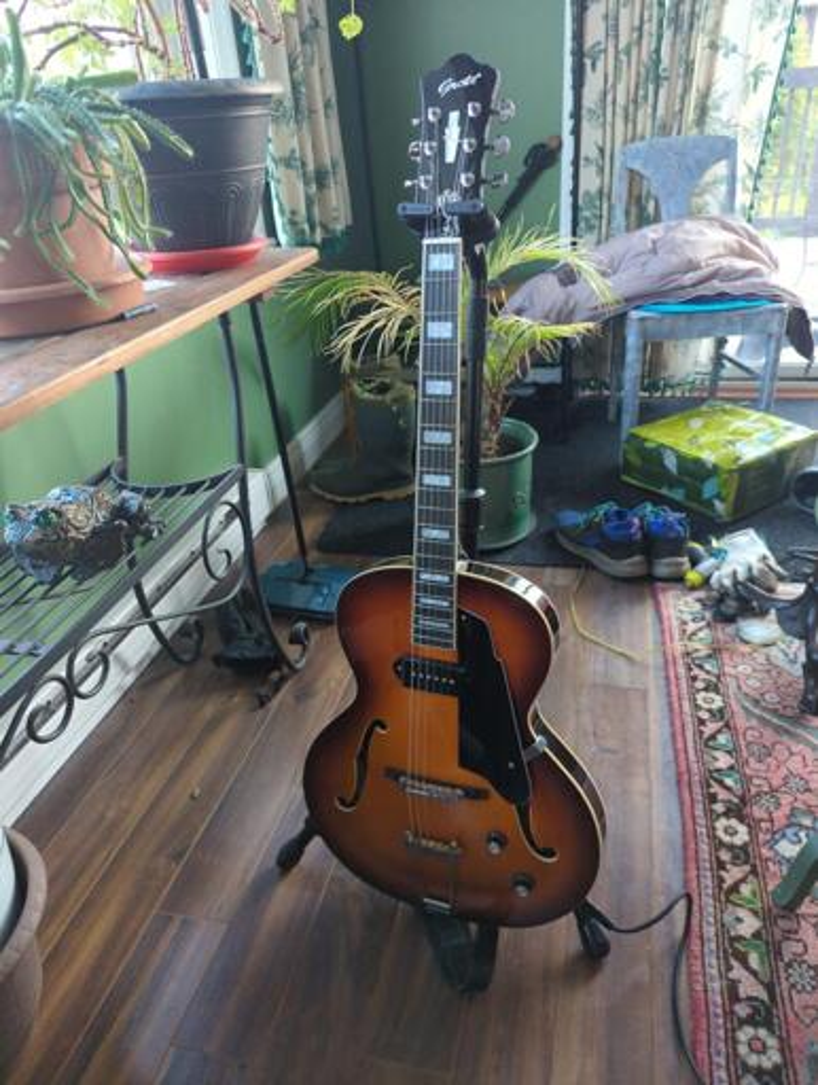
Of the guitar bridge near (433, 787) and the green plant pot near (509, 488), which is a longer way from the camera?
The green plant pot.
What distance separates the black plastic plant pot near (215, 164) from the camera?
Approx. 1.43 metres.
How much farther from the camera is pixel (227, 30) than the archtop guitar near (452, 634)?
Approx. 0.89 metres.
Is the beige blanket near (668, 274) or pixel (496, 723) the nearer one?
Pixel (496, 723).
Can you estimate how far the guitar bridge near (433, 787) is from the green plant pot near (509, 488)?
Approx. 1.01 metres.
